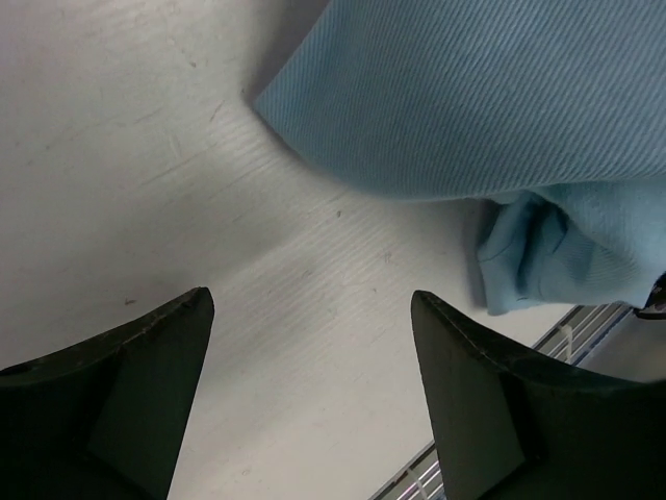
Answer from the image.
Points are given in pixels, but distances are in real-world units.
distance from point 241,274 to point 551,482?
5.3 inches

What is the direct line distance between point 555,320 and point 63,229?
15.6 inches

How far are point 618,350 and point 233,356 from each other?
22.3 inches

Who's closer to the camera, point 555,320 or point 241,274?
Point 241,274

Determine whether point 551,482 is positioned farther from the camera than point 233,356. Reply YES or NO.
NO

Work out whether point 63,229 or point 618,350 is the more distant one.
Point 618,350

